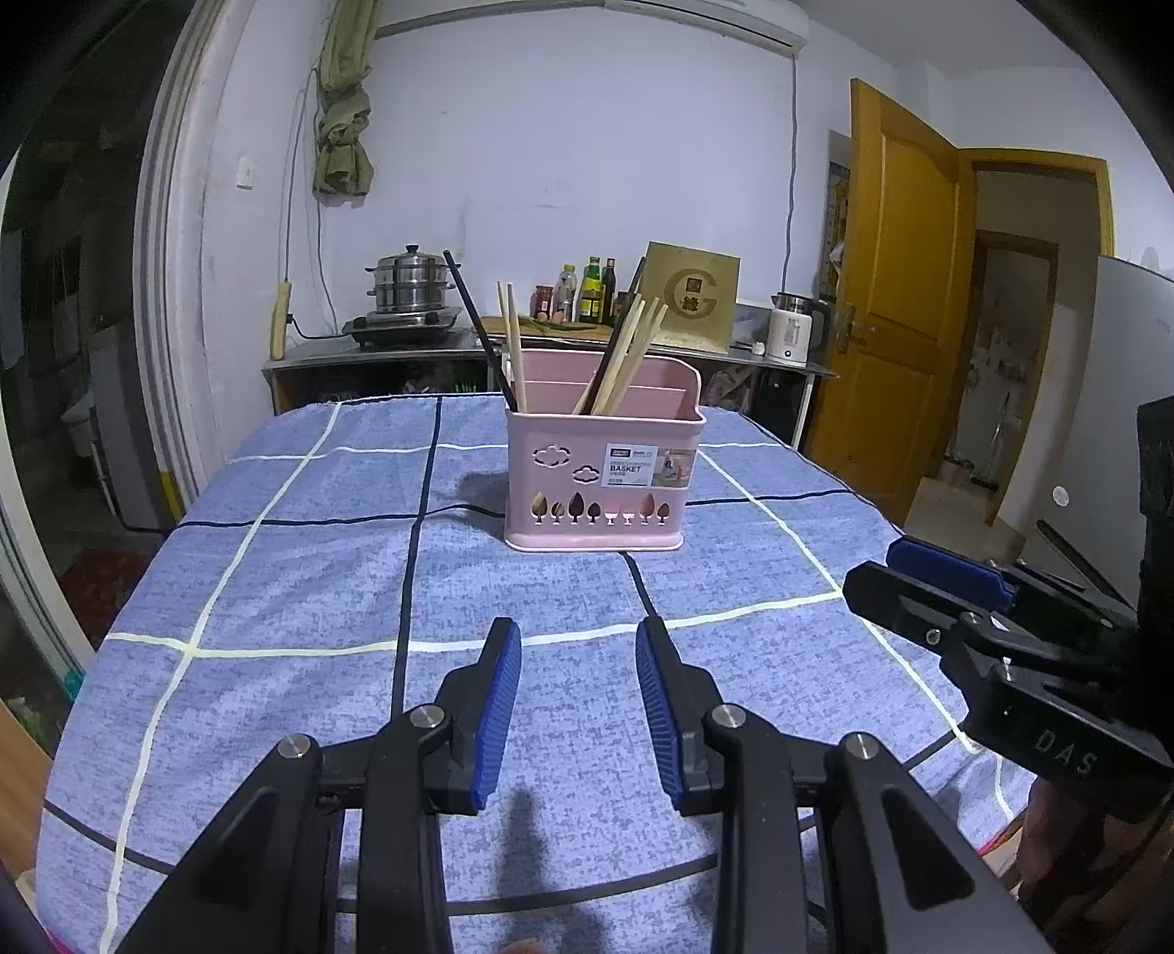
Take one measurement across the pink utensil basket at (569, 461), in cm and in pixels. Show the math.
Real size ≈ 13.7 cm
Edges: (508, 449), (695, 453)
Size in the image = √((695 - 508)² + (453 - 449)²) = 187 px
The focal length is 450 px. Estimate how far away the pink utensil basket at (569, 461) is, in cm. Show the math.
Distance = focal length · real size / size in the image = 450 · 13.7 / 187 = 33.0 cm
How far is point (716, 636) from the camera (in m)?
0.280
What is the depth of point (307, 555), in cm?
30.5
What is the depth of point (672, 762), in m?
0.072
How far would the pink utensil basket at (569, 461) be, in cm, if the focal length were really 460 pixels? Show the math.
Distance = focal length · real size / size in the image = 460 · 13.7 / 187 = 33.7 cm
